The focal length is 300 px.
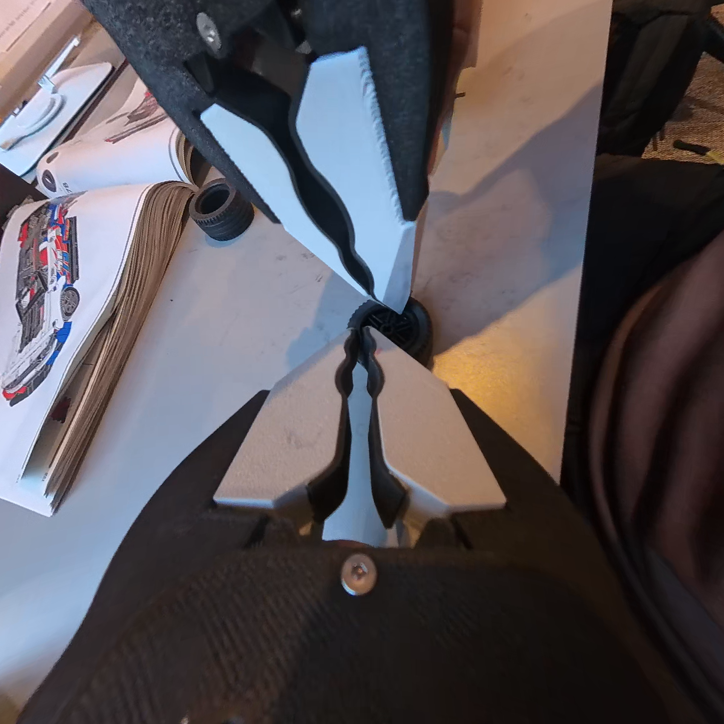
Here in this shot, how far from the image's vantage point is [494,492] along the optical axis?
6.7 cm

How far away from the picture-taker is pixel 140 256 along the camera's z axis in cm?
22.8

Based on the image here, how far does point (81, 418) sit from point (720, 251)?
37.7 cm

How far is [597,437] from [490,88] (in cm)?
25.1

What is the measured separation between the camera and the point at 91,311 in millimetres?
214

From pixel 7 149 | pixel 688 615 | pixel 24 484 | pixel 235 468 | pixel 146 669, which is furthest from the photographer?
pixel 7 149

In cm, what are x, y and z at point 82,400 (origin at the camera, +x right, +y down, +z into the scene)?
(-18.5, 2.6, 20.1)

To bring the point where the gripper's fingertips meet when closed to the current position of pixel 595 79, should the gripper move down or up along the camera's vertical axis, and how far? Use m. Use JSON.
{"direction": "up", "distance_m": 0.168}

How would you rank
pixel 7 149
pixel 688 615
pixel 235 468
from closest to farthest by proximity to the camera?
1. pixel 235 468
2. pixel 688 615
3. pixel 7 149

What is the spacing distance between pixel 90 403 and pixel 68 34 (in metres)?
0.482

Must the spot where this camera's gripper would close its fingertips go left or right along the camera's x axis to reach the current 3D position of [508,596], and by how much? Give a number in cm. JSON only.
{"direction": "right", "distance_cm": 2.3}

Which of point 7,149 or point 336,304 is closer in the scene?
point 336,304

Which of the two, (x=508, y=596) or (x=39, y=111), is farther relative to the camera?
(x=39, y=111)

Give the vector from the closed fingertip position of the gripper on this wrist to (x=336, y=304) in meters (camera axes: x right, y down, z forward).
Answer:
(-0.016, -0.021, 0.039)

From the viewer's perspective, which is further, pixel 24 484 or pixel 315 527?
pixel 24 484

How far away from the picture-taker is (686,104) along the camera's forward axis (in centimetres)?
92.2

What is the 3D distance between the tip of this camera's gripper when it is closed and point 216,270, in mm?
148

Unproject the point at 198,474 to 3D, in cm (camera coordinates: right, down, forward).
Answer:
(-3.8, 2.6, 7.0)

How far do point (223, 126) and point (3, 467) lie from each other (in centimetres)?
26.5

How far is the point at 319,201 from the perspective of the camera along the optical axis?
0.108 meters

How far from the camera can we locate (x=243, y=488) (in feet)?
0.220

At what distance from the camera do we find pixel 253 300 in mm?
211

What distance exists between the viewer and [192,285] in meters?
0.233

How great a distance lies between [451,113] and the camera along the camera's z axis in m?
0.212

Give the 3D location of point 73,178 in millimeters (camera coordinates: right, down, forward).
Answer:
(-280, -178, 295)

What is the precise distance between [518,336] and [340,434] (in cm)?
11.6

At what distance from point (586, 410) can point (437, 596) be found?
20.9 centimetres
